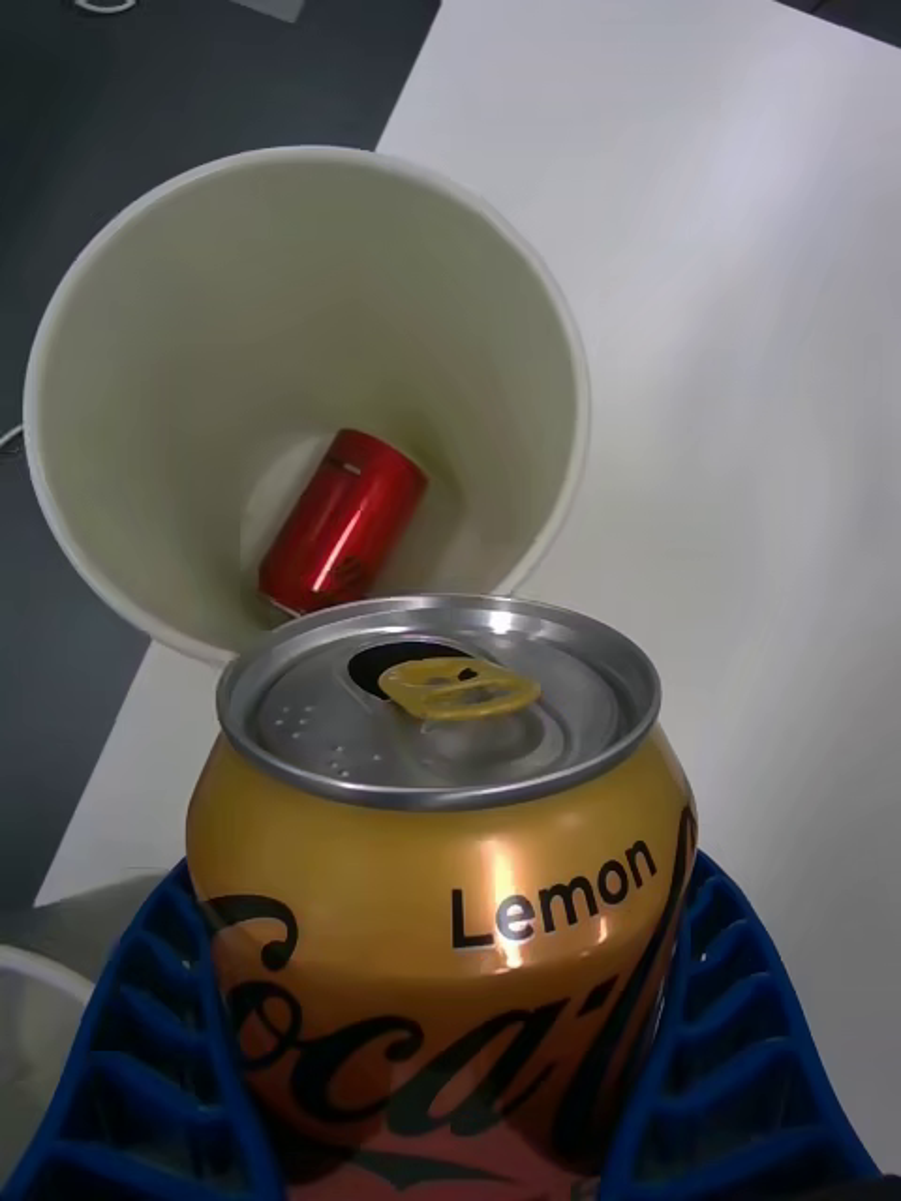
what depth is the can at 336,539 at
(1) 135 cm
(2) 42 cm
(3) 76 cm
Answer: (2)
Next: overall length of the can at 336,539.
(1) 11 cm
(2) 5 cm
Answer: (1)
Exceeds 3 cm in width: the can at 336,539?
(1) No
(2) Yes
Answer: (2)
